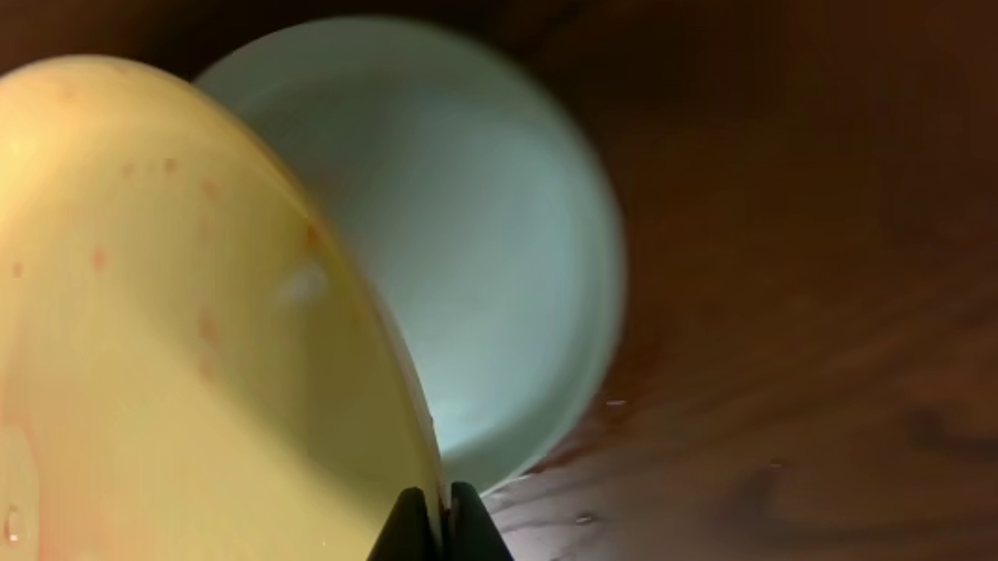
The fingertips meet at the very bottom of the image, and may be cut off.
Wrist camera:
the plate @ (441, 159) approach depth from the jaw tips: 16 centimeters
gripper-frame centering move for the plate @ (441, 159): 1 centimeter to the right, then 3 centimeters up
